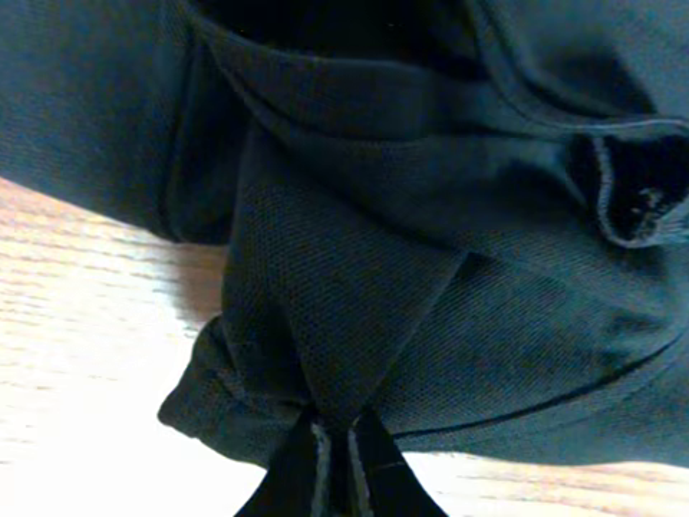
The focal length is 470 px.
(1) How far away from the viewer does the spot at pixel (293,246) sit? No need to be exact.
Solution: roughly 0.11 meters
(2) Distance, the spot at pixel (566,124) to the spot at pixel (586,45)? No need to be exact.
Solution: roughly 0.02 meters
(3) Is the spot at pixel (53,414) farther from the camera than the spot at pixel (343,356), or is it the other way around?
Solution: the spot at pixel (53,414)
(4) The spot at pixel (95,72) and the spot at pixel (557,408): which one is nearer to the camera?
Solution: the spot at pixel (95,72)
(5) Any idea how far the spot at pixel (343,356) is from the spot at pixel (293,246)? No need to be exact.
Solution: roughly 0.03 meters
